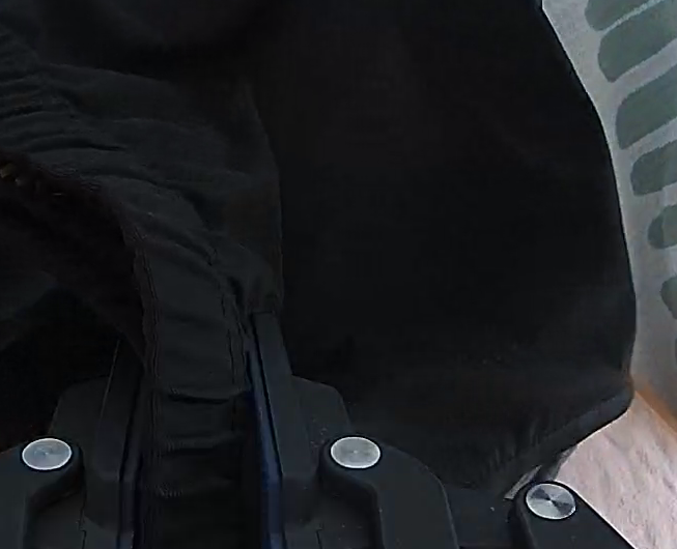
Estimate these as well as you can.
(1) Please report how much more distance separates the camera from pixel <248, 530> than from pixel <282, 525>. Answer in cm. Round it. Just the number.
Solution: 2
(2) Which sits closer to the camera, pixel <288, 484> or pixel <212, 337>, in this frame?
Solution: pixel <288, 484>
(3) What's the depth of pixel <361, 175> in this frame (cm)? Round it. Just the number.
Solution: 19
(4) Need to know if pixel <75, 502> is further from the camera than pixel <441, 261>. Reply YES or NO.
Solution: NO
